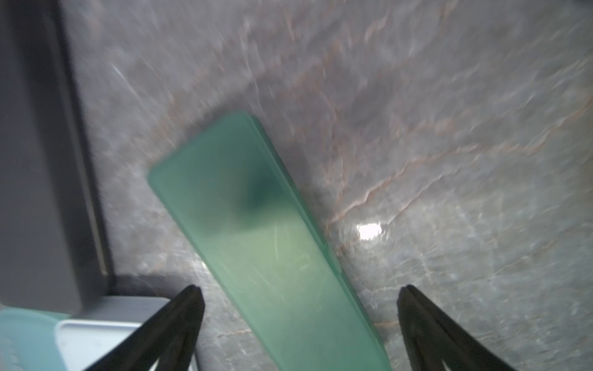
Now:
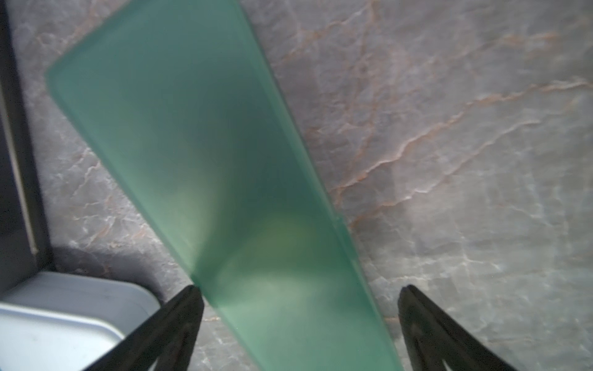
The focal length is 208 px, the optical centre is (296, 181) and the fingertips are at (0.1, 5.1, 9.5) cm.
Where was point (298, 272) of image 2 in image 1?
[302, 287]
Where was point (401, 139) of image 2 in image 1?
[365, 189]
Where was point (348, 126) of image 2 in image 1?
[329, 182]
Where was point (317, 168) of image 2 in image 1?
[310, 211]
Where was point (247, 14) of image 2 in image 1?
[260, 124]
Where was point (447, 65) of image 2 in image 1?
[388, 142]
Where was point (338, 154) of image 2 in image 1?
[324, 201]
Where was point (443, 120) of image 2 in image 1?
[391, 175]
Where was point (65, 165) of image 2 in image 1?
[137, 219]
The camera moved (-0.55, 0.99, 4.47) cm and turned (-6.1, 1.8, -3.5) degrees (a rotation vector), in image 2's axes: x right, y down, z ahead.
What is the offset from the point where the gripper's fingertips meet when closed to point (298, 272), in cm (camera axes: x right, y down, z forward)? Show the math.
Match in image 1: (302, 287)
Lens distortion: small, but non-square pixels can throw off triangulation
Depth ~ 10.9 cm
Right of the camera ~ 0.1 cm
Down from the camera ~ 4.4 cm
Offset = (right, down, depth) - fingertips = (0.1, 4.4, 10.9) - (0.1, 5.1, 9.5) = (0.0, -0.7, 1.4) cm
Is that point where the fingertips would close? no
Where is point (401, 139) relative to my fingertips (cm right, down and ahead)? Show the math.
Match in image 1: (365, 189)
Lens distortion: small
With the camera's turn undone = (365, 189) rotated by (6.1, -1.8, 3.5) degrees = (358, 171)
Parallax in x = 358 - 401 = -43 px
Pixels from centre = 358 - 296 = 62 px
Depth = (focal length * move right - pixels from centre * move ahead) / parallax = (208 * (-0.55) - 62 * 4.47) / (-43) = (-114.4 - 277.14) / (-43) = -391.54 / (-43) = 9.1 cm
Right of the camera = (x - centre x) * depth / focal length = (401 - 296) * 9.1 / 208 = 4.6 cm
Down from the camera = (y - centre y) * depth / focal length = (139 - 181) * 9.1 / 208 = -1.8 cm
Offset = (right, down, depth) - fingertips = (4.6, -1.8, 9.1) - (0.1, 5.1, 9.5) = (4.5, -6.9, -0.4) cm
Is that point where the fingertips would close? no
